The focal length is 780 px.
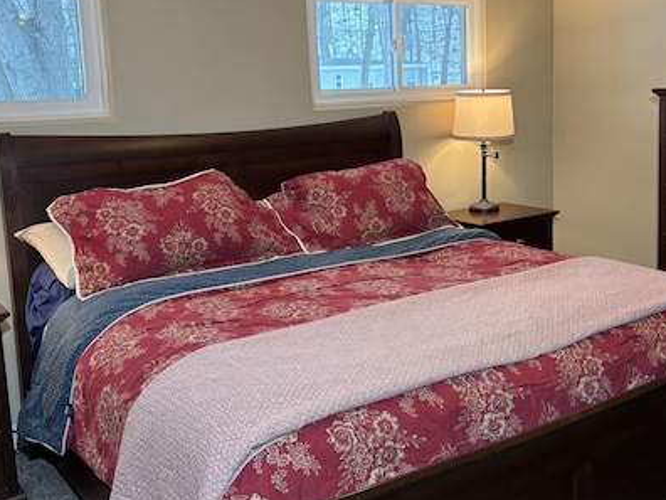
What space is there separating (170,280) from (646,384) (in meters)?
1.67

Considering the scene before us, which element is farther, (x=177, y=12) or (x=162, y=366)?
(x=177, y=12)

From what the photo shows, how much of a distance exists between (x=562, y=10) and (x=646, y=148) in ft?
3.36

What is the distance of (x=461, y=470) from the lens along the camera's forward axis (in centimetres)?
180

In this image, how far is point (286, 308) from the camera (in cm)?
256

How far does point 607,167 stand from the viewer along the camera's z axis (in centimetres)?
454

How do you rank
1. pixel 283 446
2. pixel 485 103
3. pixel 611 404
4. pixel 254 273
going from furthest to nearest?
pixel 485 103, pixel 254 273, pixel 611 404, pixel 283 446

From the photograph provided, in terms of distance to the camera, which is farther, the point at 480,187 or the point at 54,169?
the point at 480,187

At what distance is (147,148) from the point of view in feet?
11.4

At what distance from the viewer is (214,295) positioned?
2790 millimetres

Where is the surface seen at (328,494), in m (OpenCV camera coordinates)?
(-0.01, 0.52, 1.72)

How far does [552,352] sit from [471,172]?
257 centimetres

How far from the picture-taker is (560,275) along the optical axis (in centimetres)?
272

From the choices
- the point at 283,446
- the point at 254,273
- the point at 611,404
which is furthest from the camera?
the point at 254,273

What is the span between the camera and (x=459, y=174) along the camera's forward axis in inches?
178

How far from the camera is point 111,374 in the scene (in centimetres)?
232

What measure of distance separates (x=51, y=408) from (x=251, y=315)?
30.4 inches

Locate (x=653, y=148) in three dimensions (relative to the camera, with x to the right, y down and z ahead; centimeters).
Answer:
(180, -56, 424)

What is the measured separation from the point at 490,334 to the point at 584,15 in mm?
3037

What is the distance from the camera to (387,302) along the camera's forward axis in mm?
2517

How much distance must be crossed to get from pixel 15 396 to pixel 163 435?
1.77m

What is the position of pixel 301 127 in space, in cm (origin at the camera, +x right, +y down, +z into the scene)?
(-15, -61, 389)

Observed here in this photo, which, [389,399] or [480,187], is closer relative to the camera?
[389,399]
